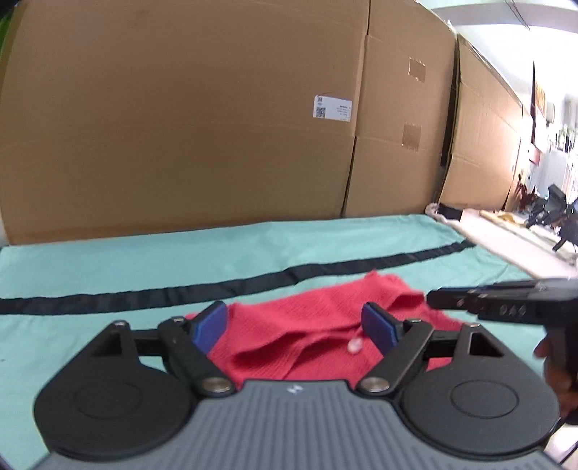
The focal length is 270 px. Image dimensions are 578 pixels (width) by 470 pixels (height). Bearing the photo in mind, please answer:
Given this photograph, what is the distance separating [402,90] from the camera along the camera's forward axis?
0.493 metres

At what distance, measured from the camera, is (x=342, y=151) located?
489 millimetres

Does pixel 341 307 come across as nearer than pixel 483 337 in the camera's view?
No

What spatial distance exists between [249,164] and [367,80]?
0.286m

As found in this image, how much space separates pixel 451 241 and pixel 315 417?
1.878 feet

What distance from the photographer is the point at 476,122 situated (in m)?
0.641

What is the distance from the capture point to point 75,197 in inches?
12.08

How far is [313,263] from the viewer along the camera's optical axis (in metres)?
0.366

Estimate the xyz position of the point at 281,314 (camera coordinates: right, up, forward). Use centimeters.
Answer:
(-1.2, -5.9, 21.3)

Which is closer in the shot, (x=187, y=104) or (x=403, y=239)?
(x=187, y=104)

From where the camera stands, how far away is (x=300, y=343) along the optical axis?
0.180 meters

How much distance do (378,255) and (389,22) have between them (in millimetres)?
489

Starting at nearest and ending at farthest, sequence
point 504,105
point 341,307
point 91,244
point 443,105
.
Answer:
point 341,307 < point 91,244 < point 443,105 < point 504,105

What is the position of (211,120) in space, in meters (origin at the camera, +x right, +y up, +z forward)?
(-0.129, 0.184, 0.364)

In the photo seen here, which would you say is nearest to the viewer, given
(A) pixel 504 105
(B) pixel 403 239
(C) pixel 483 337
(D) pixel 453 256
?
(C) pixel 483 337

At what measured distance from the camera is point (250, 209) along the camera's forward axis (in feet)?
1.505

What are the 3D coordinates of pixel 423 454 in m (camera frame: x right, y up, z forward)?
(0.025, -0.042, 0.037)

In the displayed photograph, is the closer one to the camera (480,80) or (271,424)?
(271,424)

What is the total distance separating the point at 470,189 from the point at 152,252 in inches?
35.94

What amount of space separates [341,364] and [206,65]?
41.3 centimetres

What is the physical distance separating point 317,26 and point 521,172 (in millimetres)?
1314

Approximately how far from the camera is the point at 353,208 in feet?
1.839

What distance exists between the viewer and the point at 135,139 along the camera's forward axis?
0.323 m
